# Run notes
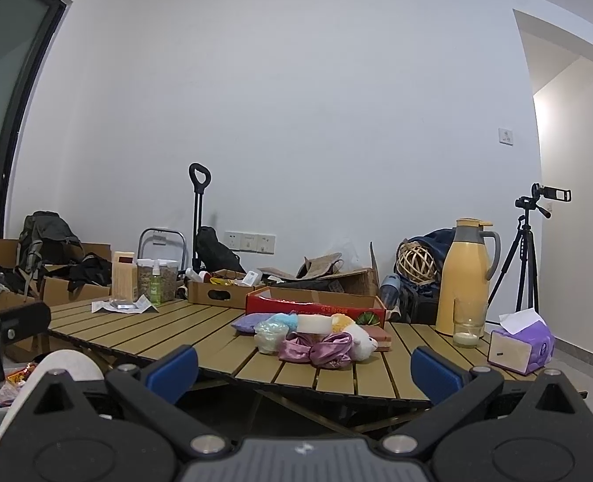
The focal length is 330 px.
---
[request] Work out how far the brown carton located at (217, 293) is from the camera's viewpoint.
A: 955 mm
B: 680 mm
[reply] A
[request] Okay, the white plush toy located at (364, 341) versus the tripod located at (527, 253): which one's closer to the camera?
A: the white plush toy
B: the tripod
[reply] A
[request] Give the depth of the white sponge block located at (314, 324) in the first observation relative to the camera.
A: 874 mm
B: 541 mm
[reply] B
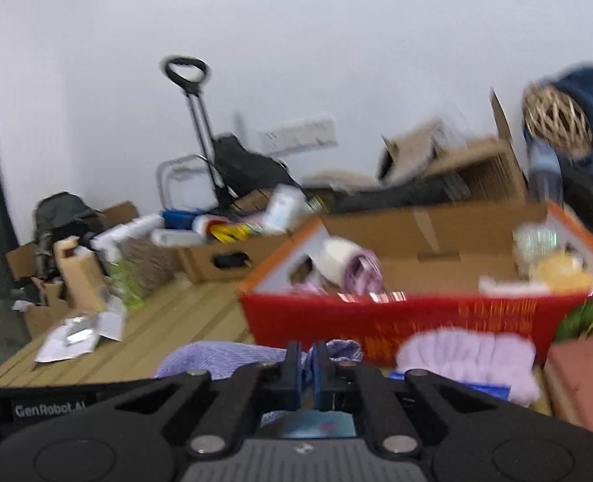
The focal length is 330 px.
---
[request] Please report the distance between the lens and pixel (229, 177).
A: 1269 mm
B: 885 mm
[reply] B
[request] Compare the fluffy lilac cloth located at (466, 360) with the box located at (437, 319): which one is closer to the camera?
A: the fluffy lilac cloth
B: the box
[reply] A
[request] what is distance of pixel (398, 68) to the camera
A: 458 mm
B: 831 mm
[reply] B
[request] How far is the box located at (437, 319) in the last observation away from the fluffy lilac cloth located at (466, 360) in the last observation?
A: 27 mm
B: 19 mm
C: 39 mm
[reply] C
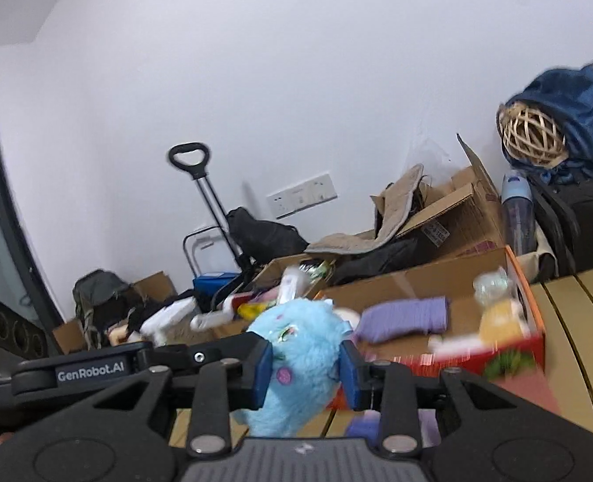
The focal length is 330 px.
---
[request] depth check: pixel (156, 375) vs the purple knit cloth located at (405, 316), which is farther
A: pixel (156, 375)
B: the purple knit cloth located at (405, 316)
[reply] B
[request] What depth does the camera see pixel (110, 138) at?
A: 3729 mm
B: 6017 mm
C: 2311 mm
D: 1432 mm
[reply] D
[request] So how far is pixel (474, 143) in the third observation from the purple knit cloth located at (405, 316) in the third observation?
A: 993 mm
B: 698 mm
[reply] B
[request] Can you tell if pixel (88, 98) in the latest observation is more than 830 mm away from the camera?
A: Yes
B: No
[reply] A
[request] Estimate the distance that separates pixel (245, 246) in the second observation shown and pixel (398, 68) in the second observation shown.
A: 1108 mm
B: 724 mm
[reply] B
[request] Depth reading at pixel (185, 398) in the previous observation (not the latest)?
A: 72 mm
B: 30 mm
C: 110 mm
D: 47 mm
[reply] A
